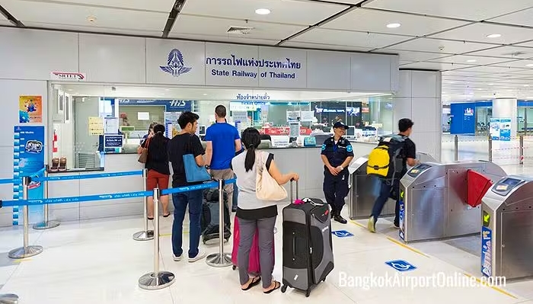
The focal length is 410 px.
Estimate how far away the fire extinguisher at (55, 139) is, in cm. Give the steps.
Edge pixels: (54, 129), (55, 152)
Actual span ≈ 33.4 cm
Span in the image = √((55 − 54)² + (152 − 129)²) = 23 px
Depth = focal length × actual span ÷ span in the image = 410 × 33.4 ÷ 23 = 595.4 cm
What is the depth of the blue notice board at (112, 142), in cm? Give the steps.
Edge pixels: (103, 140), (123, 140)
Actual span ≈ 30.0 cm
Span in the image = 123 − 103 = 20 px
Depth = focal length × actual span ÷ span in the image = 410 × 30.0 ÷ 20 = 615.0 cm
